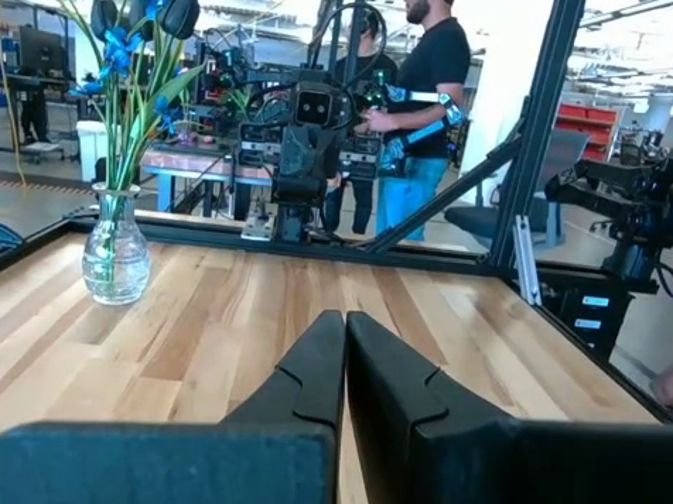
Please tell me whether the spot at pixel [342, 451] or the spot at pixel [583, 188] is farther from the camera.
The spot at pixel [583, 188]
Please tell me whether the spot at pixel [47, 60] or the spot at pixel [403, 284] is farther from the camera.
The spot at pixel [47, 60]
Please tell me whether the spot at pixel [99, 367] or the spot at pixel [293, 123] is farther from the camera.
The spot at pixel [293, 123]
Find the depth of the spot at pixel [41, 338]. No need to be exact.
43 centimeters
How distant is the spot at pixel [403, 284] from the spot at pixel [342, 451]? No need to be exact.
39 centimeters
